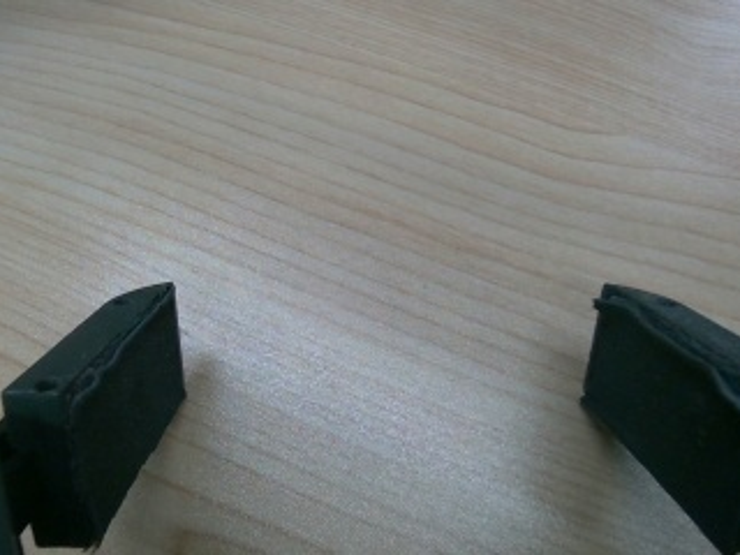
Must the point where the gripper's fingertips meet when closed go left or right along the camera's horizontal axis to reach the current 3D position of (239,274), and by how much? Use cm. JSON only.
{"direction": "left", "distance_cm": 3.1}

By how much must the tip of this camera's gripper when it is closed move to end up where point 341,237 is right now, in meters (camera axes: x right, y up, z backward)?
(-0.009, 0.016, -0.004)

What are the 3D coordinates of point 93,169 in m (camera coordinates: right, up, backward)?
(-0.070, 0.027, -0.123)

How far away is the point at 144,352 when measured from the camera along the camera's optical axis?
0.070 m

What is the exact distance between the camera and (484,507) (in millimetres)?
90

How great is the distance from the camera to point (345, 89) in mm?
140

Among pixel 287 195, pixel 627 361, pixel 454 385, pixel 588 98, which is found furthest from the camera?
pixel 588 98

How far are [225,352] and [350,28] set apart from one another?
0.107 meters

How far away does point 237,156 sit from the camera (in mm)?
127

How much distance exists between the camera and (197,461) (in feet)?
0.299

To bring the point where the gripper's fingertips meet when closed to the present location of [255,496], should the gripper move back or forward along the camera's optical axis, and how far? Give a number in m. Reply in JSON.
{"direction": "back", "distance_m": 0.024}

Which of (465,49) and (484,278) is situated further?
(465,49)

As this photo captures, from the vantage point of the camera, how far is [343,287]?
0.361 feet

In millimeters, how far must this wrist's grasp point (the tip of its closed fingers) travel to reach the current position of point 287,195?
35

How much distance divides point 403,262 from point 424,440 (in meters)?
0.039

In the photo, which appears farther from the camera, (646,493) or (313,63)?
(313,63)

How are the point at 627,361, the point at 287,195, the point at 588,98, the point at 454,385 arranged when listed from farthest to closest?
the point at 588,98, the point at 287,195, the point at 454,385, the point at 627,361

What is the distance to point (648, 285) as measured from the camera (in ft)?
0.373

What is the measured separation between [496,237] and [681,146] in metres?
0.059

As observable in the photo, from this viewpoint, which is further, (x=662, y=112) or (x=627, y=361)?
(x=662, y=112)

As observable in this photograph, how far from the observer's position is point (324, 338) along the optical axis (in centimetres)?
10.4

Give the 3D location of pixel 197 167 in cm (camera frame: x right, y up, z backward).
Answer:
(-4.4, 2.8, -12.4)

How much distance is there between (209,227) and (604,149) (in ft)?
0.333

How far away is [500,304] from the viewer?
0.110 meters

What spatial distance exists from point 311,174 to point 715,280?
0.095 m

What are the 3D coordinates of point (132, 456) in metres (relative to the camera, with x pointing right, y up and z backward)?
(-0.033, -0.025, -0.067)
